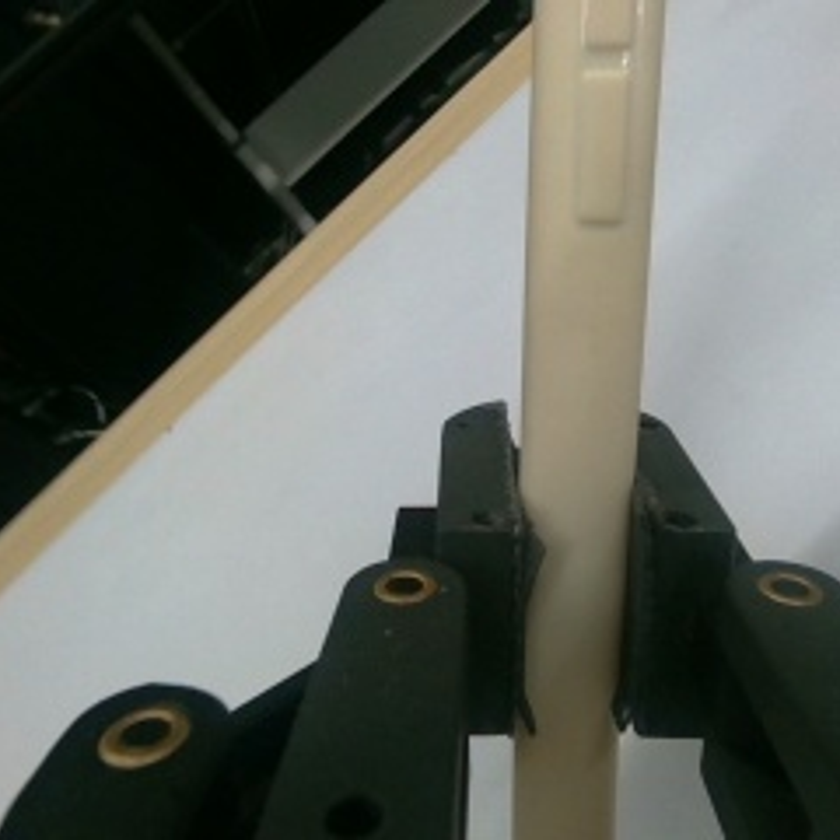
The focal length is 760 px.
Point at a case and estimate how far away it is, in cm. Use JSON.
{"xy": [589, 316], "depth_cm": 8.0}
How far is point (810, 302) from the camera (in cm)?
23.1
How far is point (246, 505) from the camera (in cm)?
31.0
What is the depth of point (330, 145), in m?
1.610
